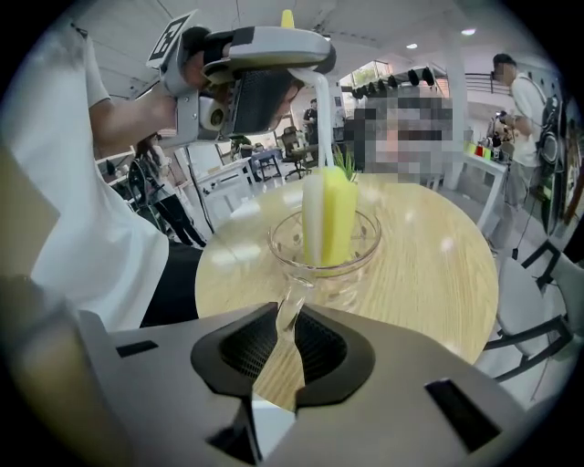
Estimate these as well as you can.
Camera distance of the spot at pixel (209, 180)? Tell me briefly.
Depth: 49.0 inches.
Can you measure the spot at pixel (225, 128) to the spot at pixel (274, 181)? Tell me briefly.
Around 131.4 inches, point to point.
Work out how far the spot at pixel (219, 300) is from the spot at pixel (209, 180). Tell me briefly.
Roughly 57.4 inches.
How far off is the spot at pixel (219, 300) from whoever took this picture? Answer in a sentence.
That's 6.5 inches.
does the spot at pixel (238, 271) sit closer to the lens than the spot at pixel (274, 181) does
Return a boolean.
true
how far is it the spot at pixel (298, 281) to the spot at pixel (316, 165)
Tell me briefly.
Looks like 108.4 inches.
